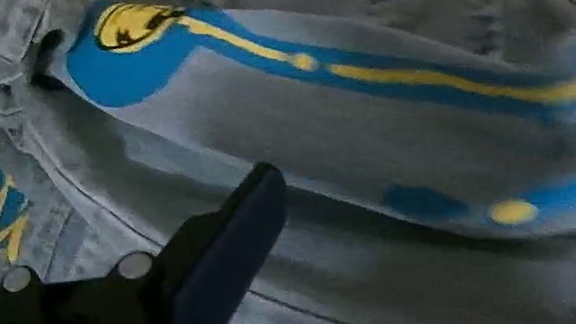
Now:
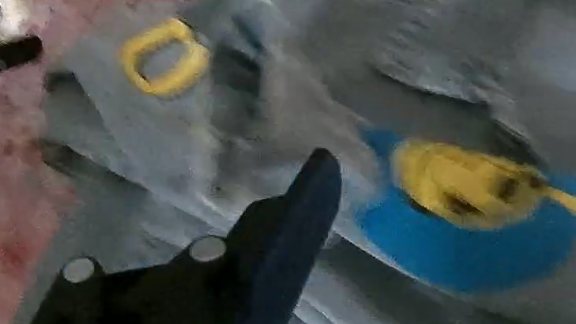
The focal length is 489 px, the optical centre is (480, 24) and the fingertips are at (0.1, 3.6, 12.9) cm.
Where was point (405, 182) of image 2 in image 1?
[101, 31]
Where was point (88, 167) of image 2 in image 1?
out of view
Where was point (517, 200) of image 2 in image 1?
[159, 28]
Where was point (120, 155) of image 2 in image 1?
out of view
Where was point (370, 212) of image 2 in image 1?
[73, 54]
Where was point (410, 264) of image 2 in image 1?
[88, 88]
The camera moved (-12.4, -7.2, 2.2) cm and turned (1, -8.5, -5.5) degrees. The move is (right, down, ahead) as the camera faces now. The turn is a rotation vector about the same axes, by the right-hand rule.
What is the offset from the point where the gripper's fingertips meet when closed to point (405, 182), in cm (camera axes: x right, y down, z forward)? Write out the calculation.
Same point in image 1: (101, 31)
Lens distortion: too large to triangulate
Depth by eye ≈ 17.8 cm
Right of the camera ≈ -2.9 cm
Down from the camera ≈ 6.0 cm
Offset = (right, down, depth) - fingertips = (-2.9, 6.0, 17.8) - (0.1, 3.6, 12.9) = (-3.0, 2.4, 4.9) cm
Between the fingers? no
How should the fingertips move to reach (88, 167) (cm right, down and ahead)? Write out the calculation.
Same point in image 1: out of view, so can't triangulate
Depth by eye ≈ 18.2 cm
Right of the camera ≈ -20.1 cm
Down from the camera ≈ 7.3 cm
Offset = (right, down, depth) - fingertips = (-20.1, 7.3, 18.2) - (0.1, 3.6, 12.9) = (-20.2, 3.7, 5.3) cm
Between the fingers? no
